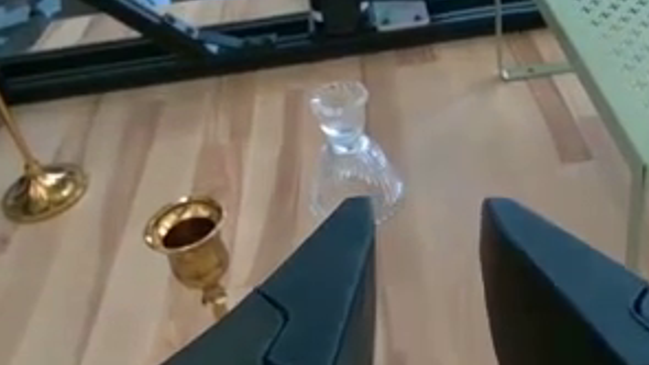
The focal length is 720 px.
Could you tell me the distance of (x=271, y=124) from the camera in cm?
62.4

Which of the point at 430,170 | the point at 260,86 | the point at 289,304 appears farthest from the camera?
the point at 260,86

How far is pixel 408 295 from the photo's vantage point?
1.475ft

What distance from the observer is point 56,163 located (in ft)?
2.077

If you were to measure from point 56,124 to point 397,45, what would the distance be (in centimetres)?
33.1

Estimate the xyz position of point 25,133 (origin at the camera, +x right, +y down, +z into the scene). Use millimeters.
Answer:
(-276, -48, 682)

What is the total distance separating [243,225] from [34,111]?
12.06 inches

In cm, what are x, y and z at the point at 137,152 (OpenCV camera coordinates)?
(-15.9, -2.7, 62.7)

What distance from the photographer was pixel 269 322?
0.228ft

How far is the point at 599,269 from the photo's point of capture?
0.260 feet

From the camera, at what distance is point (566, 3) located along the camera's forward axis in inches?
15.48

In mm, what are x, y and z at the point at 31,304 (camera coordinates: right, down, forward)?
(-195, 80, 504)

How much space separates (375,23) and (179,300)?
1.108 feet

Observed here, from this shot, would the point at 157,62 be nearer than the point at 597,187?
No

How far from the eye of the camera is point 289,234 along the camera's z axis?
0.514 metres

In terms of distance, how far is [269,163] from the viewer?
0.580 meters

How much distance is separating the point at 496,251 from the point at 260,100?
1.877ft

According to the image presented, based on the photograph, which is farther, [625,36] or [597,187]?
[597,187]

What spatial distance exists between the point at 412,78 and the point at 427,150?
0.365 feet

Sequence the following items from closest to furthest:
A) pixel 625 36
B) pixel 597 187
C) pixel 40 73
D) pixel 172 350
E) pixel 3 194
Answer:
pixel 625 36
pixel 172 350
pixel 597 187
pixel 3 194
pixel 40 73

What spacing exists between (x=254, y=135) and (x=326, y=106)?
13.3 centimetres

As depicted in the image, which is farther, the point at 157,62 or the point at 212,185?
the point at 157,62

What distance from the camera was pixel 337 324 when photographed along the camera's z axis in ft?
0.225
